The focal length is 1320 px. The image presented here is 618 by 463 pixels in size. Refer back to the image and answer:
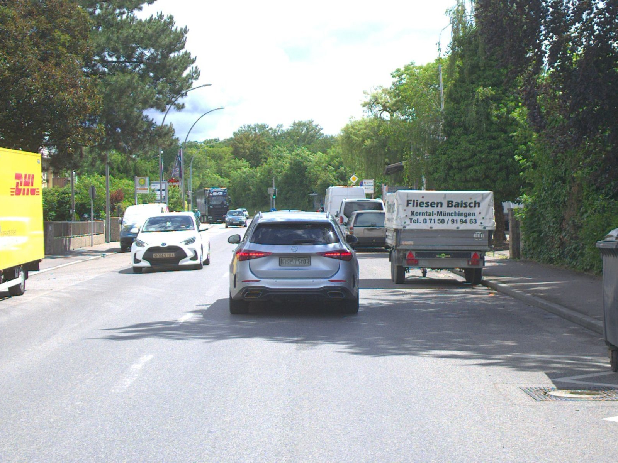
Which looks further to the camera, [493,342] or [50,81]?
[50,81]

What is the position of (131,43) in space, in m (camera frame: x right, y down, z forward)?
(-6.50, -6.84, 48.32)

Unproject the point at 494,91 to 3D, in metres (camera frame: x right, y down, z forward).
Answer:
(5.86, -4.40, 41.75)

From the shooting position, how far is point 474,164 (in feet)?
139

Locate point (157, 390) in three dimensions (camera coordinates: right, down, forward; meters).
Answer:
(-1.26, 1.31, 10.94)

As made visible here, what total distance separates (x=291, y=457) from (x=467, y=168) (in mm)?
35157

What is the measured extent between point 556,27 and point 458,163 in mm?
22634

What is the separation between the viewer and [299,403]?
10285 millimetres

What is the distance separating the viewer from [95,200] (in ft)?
249

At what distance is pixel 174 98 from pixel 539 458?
4183cm

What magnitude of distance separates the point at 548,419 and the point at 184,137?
43439 millimetres

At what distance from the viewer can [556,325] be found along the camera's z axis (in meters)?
17.2

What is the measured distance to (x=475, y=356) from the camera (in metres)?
13.6

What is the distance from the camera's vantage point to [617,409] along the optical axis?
1010cm

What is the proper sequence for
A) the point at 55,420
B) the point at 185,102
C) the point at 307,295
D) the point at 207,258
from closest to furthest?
the point at 55,420 < the point at 307,295 < the point at 207,258 < the point at 185,102

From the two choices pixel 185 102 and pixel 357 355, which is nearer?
pixel 357 355

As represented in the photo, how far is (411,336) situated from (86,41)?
31366mm

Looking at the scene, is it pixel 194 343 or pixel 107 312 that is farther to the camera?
pixel 107 312

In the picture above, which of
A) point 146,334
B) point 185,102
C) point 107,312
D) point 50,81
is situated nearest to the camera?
point 146,334

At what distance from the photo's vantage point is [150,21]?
49.4 m

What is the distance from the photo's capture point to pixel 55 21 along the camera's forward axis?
42.4 m

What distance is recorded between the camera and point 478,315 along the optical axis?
18.7 meters

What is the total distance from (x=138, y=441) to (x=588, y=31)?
42.9ft
